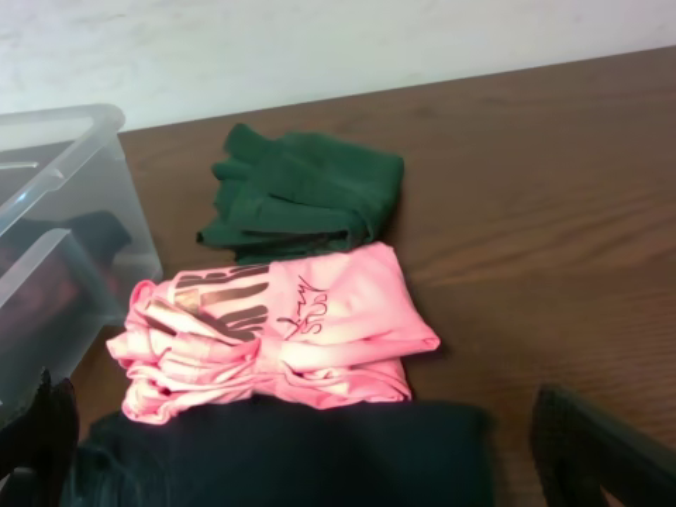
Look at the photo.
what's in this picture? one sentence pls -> A wrist or gripper camera view of a brown wood-grain surface with a folded pink cloth with printing on it, a dark green cloth behind it, a very dark cloth in front, and a clear plastic bin at the left.
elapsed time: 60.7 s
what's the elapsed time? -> The elapsed time is 60.7 s.
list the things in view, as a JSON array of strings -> ["pink printed cloth", "dark green cloth", "very dark cloth", "clear plastic bin", "brown wood-grain surface", "white wall", "black gripper fingers"]
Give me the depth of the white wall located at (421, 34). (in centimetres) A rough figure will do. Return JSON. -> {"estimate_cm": 55}
